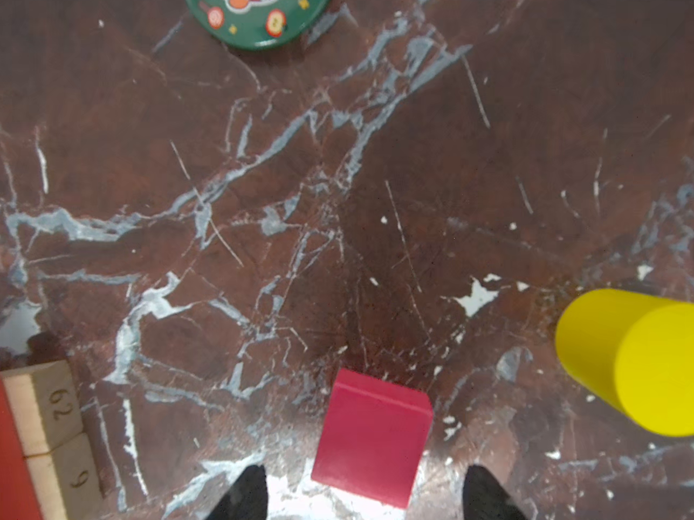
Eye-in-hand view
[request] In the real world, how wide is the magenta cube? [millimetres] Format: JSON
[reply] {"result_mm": 30}
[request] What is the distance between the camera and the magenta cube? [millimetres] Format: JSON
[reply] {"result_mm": 107}
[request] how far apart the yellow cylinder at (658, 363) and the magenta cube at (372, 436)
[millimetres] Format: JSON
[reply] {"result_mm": 74}
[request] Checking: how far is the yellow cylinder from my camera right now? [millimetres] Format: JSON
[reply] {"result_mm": 86}
